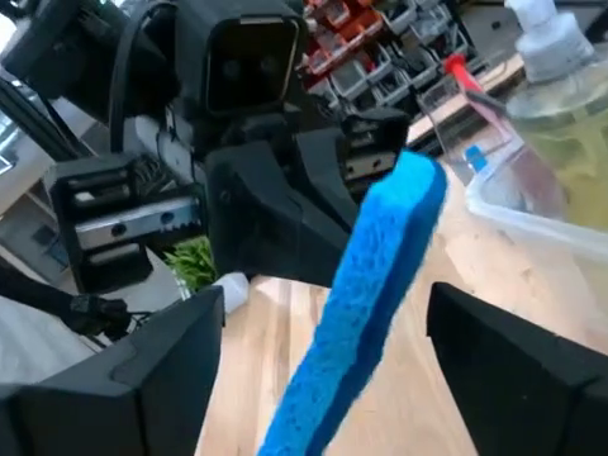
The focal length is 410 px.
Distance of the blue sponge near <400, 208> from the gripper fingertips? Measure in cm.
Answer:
3.9 centimetres.
